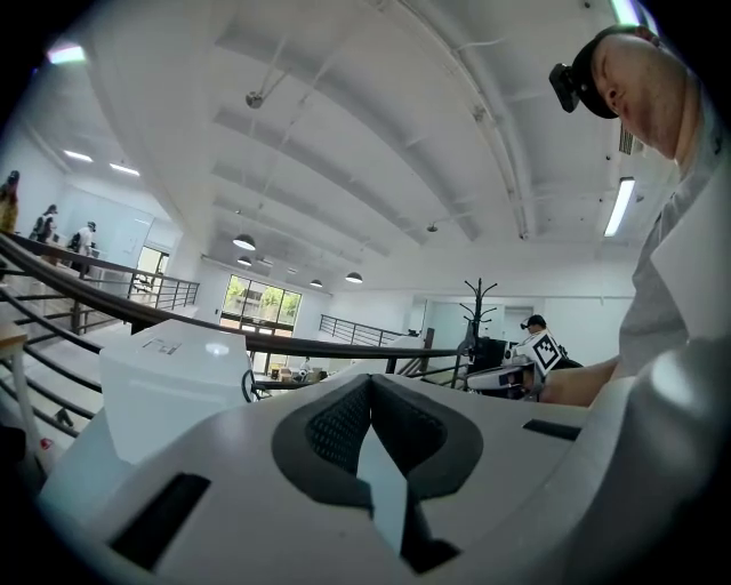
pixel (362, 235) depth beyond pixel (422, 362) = 3.6 feet
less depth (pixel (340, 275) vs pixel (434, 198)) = pixel (434, 198)
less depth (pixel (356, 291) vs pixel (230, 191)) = pixel (230, 191)
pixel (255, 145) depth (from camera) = 7.4 feet
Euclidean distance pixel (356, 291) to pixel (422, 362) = 11.1 feet
